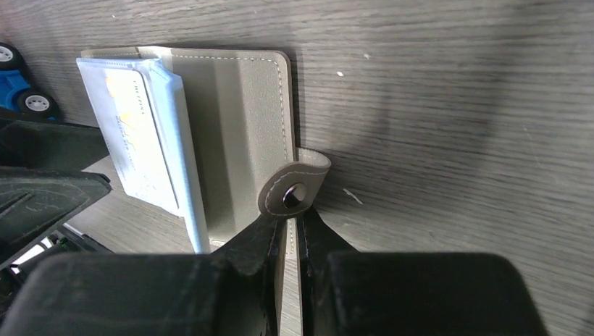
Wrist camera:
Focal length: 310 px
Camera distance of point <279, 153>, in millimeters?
140 mm.
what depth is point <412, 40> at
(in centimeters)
9.3 cm.
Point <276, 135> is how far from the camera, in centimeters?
13.6 cm.
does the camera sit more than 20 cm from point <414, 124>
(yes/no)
No.
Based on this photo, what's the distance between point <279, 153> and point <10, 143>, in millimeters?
192 mm.
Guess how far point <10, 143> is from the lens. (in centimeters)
20.4 cm.
